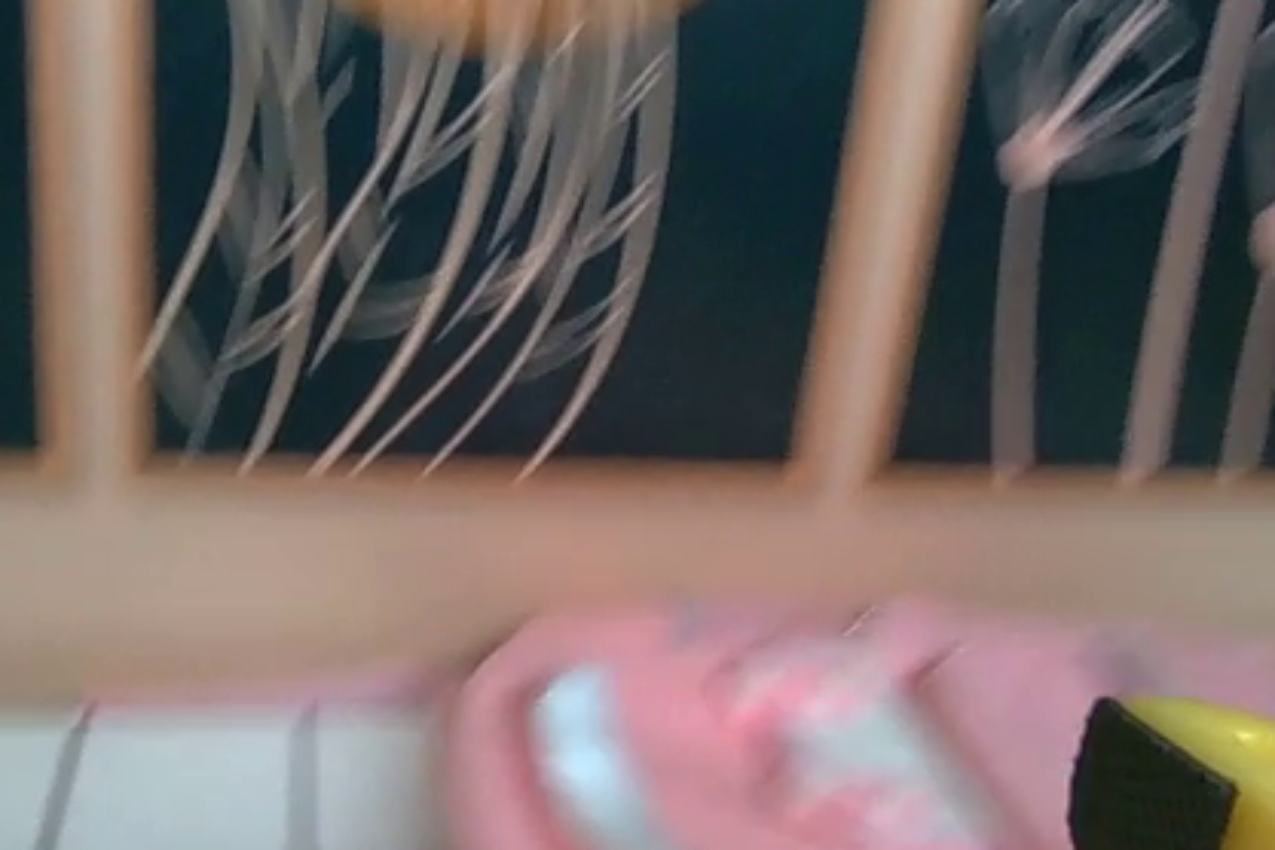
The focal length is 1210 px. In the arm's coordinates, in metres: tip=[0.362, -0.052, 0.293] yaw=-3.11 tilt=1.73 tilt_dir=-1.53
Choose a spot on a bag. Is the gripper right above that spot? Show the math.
Bag: at (872, 827)
Where the gripper would land: below the picture
Gap right in the picture ~ 0.158 m
Gap up in the picture ~ 0.272 m
Picture right, in the arm's axes = (cos(yaw), sin(yaw)) = (cos(-3.11), sin(-3.11)) = (-1.000, -0.032)
Picture up, in the arm's axes = (-sin(yaw), cos(yaw)) = (0.032, -1.000)
Move = gap right * picture right + gap up * picture up = 0.158 * (-1.000, -0.032) + 0.272 * (0.032, -1.000) = (-0.149, -0.277) m
New position = tip + move = (0.362, -0.052) + (-0.149, -0.277) = (0.213, -0.329) m
Length of the move = sqrt((-0.149)**2 + (-0.277)**2) = 0.315 m
Lined up (within 0.02 m)? 0.315 >= 0.02, so no
